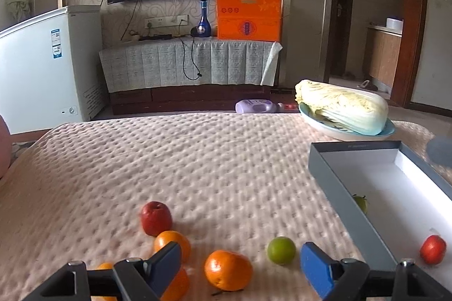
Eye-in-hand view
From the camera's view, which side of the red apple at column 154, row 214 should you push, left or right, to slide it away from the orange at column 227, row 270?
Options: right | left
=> right
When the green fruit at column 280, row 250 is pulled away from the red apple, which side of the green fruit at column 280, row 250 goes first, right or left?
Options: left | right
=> right
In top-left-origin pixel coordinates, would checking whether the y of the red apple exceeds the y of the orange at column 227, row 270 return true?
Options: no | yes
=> no
